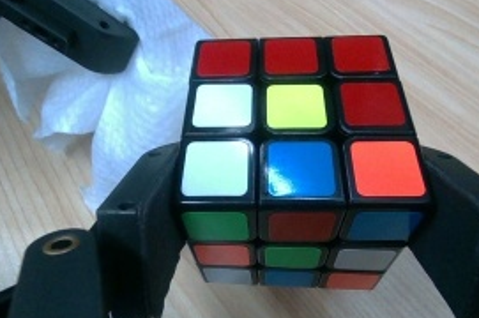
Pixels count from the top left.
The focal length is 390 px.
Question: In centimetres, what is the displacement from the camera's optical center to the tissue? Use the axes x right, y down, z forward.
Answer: -4.8, -1.8, 14.1

